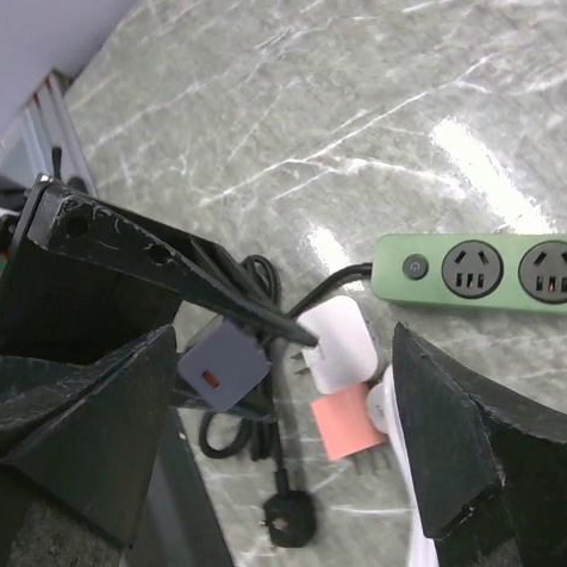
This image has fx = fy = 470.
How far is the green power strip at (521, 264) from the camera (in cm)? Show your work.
Physical size: about 4.5 cm
Edges: (521, 235), (521, 310)
Size in the image = 310 - 235 = 75 px
Distance from the camera = focal length * physical size / size in the image = 470 * 4.5 / 75 = 28.2 cm
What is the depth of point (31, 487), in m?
0.07
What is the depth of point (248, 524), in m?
0.38
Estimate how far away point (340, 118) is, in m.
0.39
